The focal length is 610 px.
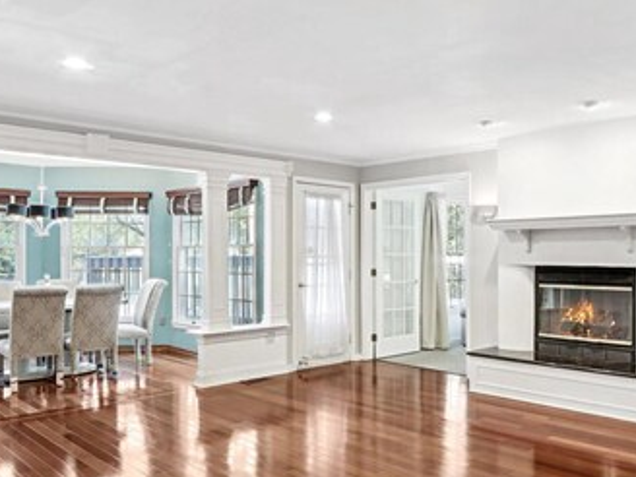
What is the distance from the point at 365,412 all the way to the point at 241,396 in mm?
1368

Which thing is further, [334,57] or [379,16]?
[334,57]

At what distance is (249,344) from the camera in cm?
673

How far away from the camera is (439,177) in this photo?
6559 mm

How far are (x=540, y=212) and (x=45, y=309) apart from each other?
15.7 ft

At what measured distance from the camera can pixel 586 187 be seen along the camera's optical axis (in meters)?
5.01

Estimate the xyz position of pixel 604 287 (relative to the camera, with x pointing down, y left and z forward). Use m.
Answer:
(0.43, -2.51, 4.96)

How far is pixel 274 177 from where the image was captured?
6.92m

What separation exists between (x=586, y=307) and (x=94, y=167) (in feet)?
23.6

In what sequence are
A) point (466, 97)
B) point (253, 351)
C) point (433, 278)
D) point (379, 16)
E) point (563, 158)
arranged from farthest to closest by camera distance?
point (433, 278) → point (253, 351) → point (563, 158) → point (466, 97) → point (379, 16)

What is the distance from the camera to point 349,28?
319cm

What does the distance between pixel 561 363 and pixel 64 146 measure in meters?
4.62

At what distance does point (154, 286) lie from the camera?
792 centimetres

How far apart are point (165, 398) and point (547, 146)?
4254 millimetres

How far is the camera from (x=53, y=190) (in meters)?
9.37

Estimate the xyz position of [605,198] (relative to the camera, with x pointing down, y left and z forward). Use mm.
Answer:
(-347, -2464, 4857)

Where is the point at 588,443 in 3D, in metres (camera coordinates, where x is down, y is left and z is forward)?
(1.42, -1.87, 3.91)

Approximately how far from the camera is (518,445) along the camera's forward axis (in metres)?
3.96

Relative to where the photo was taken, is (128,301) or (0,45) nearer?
(0,45)

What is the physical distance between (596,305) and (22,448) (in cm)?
456

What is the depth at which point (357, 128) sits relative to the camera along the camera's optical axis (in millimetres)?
5611

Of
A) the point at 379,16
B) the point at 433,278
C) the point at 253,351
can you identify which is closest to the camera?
the point at 379,16

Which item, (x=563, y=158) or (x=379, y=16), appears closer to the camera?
(x=379, y=16)
